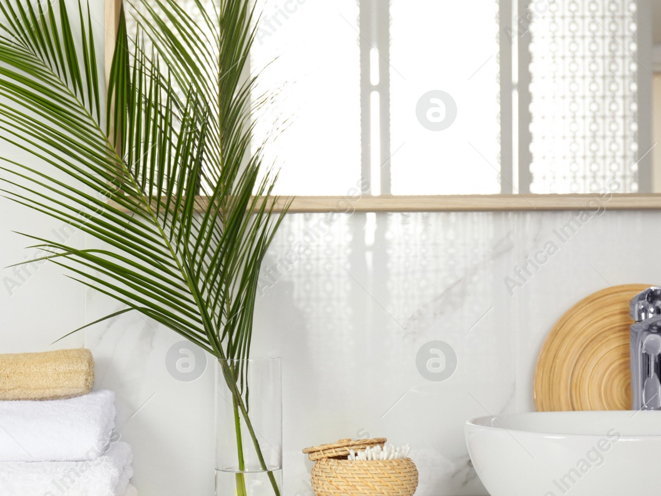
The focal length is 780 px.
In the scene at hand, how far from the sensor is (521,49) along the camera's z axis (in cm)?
120

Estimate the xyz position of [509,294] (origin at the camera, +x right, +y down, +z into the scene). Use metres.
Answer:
(0.27, 0.07, 1.18)

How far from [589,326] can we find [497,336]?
13 cm

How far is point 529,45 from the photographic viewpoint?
3.93 ft

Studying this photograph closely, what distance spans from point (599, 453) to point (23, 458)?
0.71m

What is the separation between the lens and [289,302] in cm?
117

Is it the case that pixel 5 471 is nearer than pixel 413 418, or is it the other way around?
pixel 5 471

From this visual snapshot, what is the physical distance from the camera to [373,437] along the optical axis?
3.81 feet

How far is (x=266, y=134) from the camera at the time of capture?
3.85 feet

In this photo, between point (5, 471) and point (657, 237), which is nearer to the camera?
point (5, 471)

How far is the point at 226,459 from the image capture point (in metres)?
1.05

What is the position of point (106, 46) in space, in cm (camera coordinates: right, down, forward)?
(-34, -30, 115)

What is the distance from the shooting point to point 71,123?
1.06 m

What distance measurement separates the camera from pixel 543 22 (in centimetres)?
120

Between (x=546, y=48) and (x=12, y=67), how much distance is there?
0.81 meters

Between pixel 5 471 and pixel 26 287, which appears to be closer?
pixel 5 471

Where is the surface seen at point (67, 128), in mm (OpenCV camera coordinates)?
(-363, -165, 1064)

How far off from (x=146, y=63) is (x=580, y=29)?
2.18ft

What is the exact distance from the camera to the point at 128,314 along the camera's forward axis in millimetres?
1160

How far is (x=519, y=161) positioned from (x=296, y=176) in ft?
1.12

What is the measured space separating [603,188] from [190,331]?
2.16 ft
